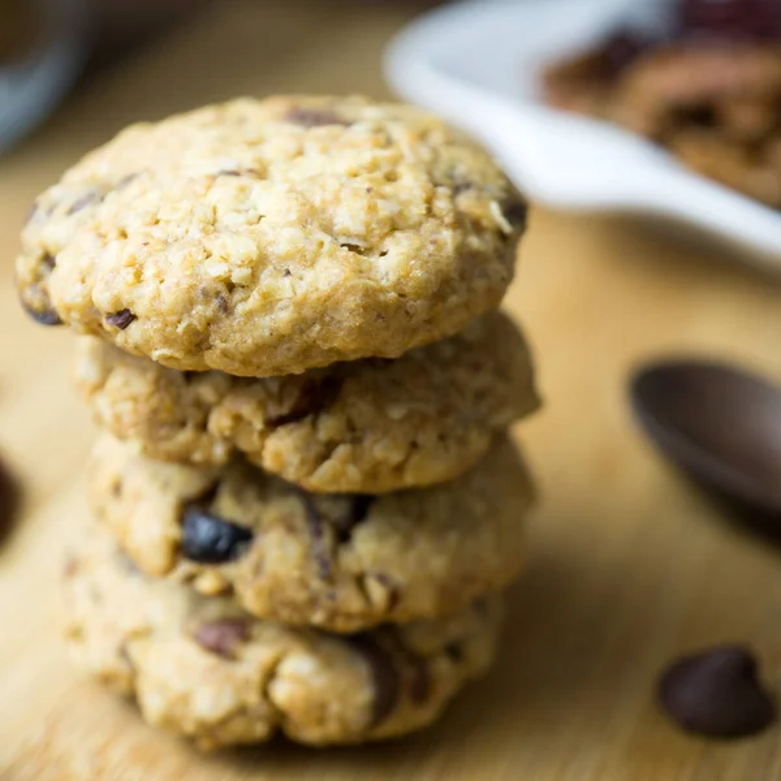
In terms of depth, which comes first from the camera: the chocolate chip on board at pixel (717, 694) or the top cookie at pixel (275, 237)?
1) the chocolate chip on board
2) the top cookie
2)
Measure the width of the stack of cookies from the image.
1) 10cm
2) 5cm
2)
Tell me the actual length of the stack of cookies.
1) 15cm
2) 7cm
2)
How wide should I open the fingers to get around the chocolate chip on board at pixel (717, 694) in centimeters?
1cm.
